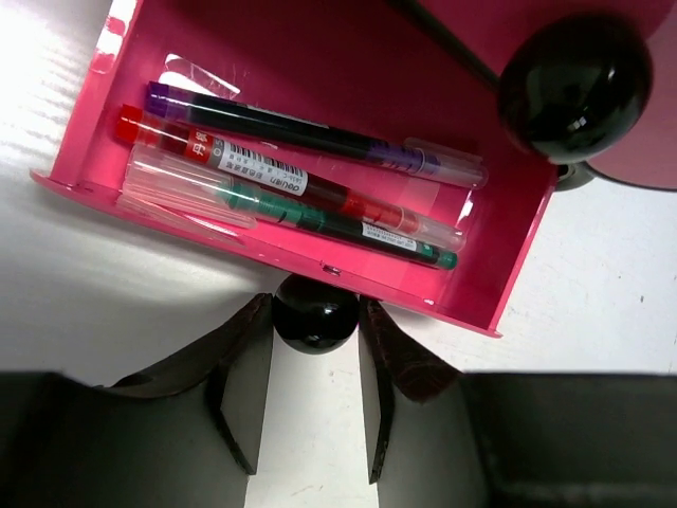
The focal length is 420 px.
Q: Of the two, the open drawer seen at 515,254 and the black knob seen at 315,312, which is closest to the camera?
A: The black knob.
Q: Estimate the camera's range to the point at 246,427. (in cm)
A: 10.3 centimetres.
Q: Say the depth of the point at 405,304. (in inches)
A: 6.6 inches.
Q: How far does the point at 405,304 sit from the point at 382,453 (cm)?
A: 8.8 centimetres.
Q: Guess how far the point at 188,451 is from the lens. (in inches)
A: 2.5 inches.
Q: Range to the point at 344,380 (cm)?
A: 19.0 centimetres.
